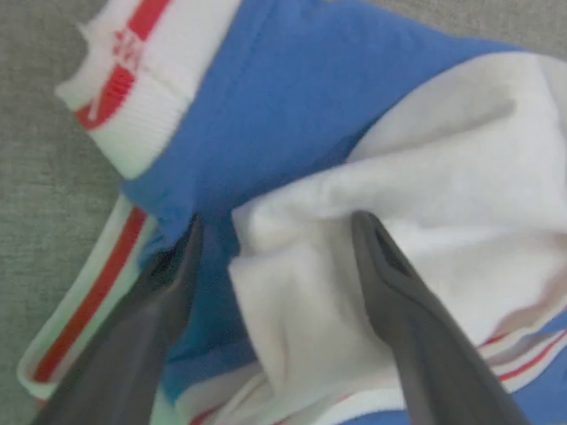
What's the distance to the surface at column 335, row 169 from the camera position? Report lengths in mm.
92mm
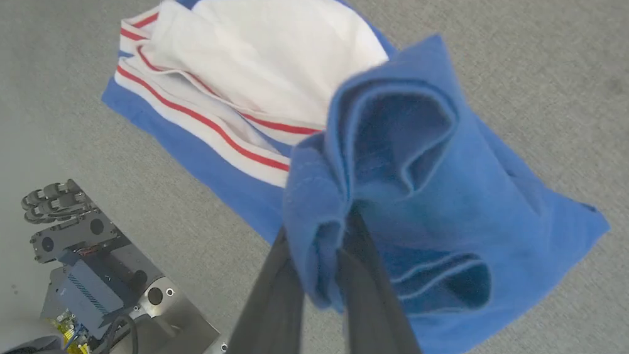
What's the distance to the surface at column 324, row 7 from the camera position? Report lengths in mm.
170mm
